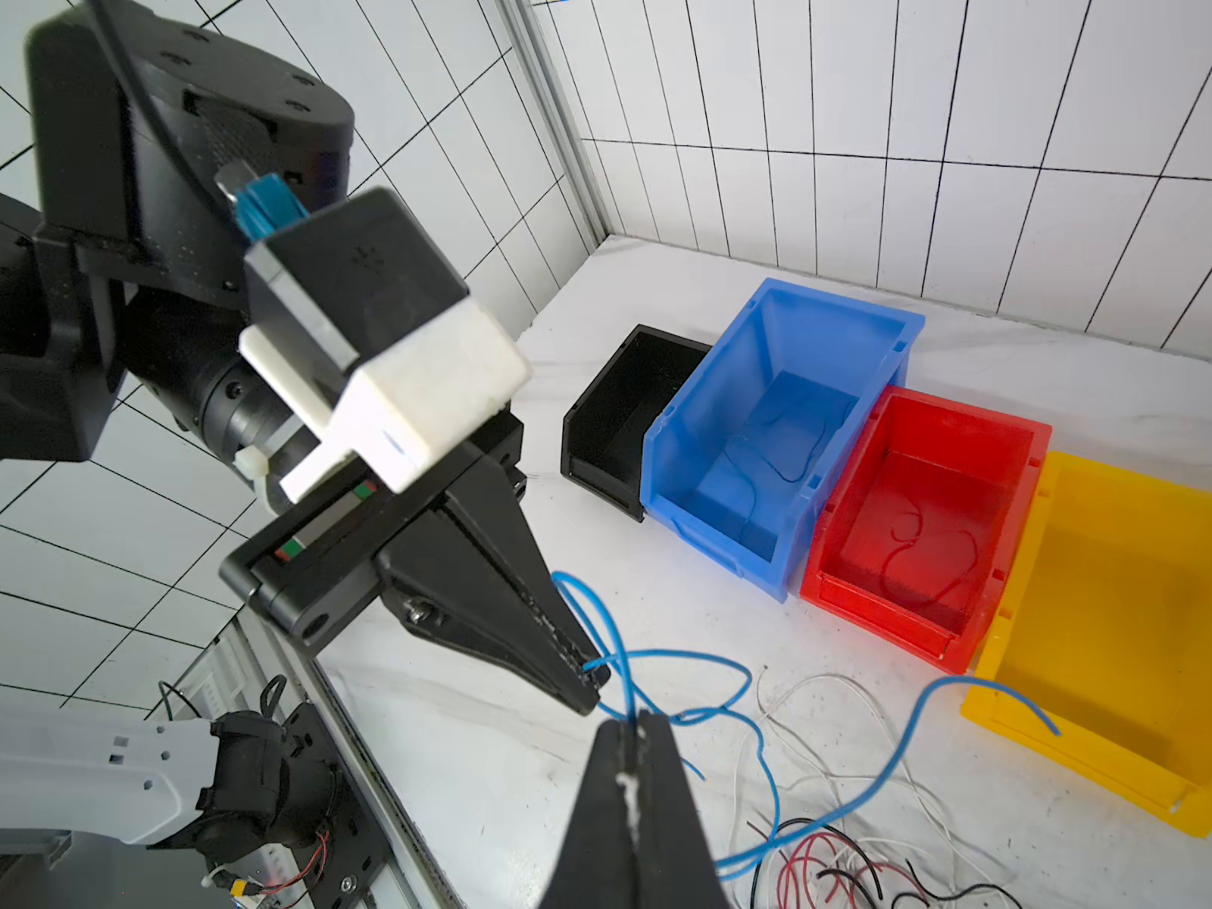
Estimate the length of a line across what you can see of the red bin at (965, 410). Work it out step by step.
True span ≈ 18.2 cm
Opposite edges: (884, 637), (961, 404)
Span in pixels = sqrt((961 - 884)^2 + (637 - 404)^2) = 245 px
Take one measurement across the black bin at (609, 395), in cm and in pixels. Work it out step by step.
True span ≈ 18.5 cm
Opposite edges: (594, 492), (658, 330)
Span in pixels = sqrt((658 - 594)^2 + (492 - 330)^2) = 174 px
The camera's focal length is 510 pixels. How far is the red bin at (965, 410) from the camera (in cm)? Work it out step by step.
Depth = focal length * true span / span in pixels = 510 * 18.2 / 245 = 37.9 cm
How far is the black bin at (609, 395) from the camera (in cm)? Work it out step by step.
Depth = focal length * true span / span in pixels = 510 * 18.5 / 174 = 54.2 cm
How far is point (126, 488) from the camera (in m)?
0.543
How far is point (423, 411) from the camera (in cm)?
9.9
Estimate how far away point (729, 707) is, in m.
0.419
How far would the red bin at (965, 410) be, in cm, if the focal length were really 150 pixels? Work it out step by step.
Depth = focal length * true span / span in pixels = 150 * 18.2 / 245 = 11.1 cm
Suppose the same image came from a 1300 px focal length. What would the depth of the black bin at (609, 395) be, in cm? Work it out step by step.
Depth = focal length * true span / span in pixels = 1300 * 18.5 / 174 = 138.2 cm
